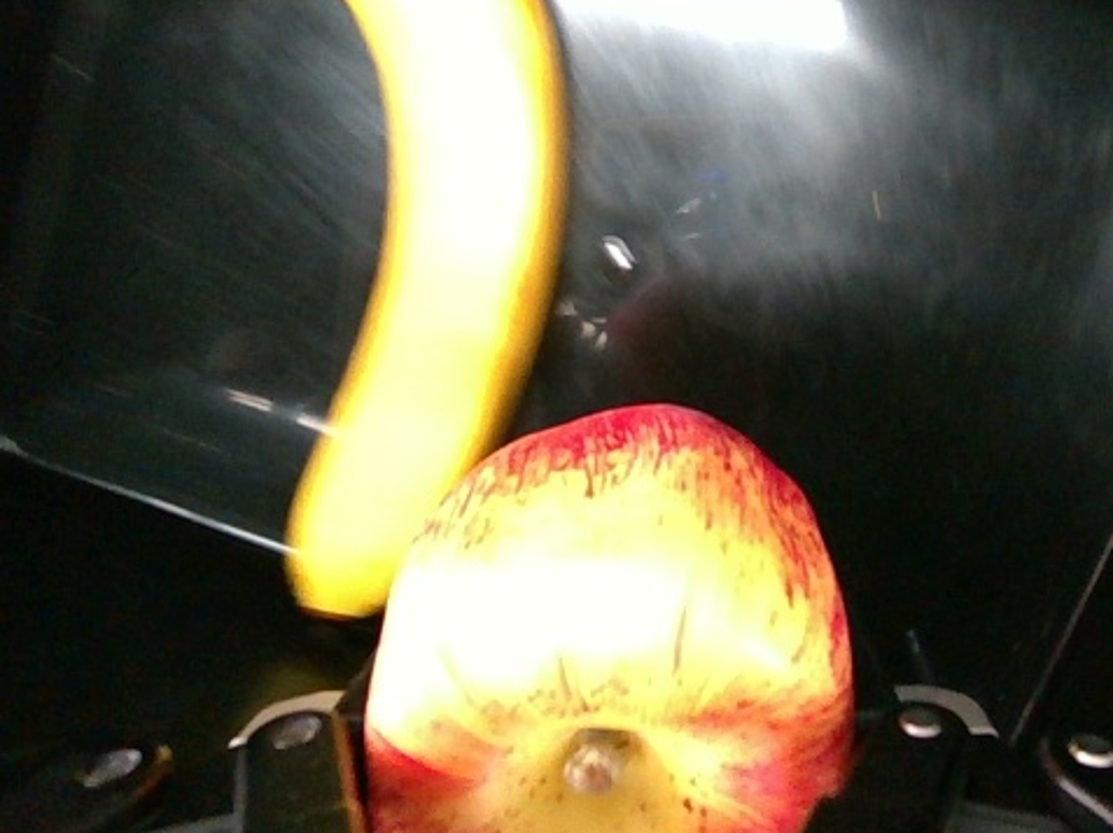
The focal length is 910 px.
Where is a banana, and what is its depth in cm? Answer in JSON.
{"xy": [444, 3], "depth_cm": 19.3}
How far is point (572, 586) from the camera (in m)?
0.106
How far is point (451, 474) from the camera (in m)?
0.211
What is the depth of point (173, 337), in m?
0.243
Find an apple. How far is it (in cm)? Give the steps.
Location: (617, 652)
Endpoints: (383, 624), (845, 624)
Size in the image = 845 - 383 = 462 px
Real size ~ 5.8 cm
Distance = focal length * real size / size in the image = 910 * 5.8 / 462 = 11.4 cm
